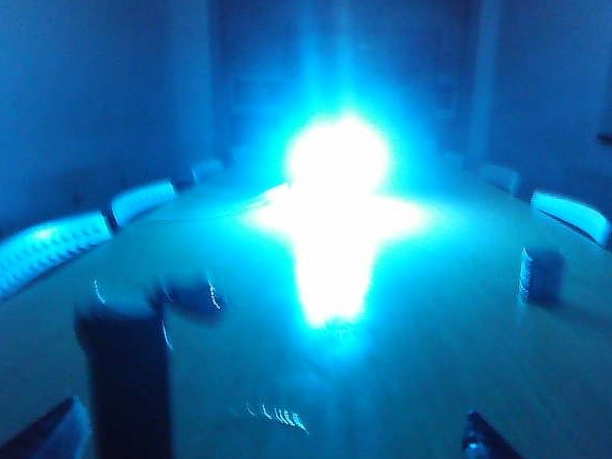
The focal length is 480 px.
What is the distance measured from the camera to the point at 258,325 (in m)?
0.815

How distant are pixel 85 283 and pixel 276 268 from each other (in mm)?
407

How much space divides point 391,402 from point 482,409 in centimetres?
10.8

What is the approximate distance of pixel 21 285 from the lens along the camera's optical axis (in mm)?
1018

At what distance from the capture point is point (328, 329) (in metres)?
0.793

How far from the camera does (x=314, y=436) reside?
54.4 cm

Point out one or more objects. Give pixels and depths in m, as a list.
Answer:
- small cylinder (541,275): 0.876 m
- thermos cup (130,391): 0.390 m

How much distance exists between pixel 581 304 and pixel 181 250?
911 millimetres

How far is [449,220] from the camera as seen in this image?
145.0 cm

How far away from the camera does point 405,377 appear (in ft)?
2.134

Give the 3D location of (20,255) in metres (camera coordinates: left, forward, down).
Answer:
(0.611, 1.048, 0.055)

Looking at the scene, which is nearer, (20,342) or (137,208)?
(20,342)

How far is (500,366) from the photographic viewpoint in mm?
668

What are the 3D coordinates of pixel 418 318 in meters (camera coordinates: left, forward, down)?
(-0.192, 0.820, 0.153)

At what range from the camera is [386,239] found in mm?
1274

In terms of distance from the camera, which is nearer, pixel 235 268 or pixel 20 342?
pixel 20 342

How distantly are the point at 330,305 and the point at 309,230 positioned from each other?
52.8cm
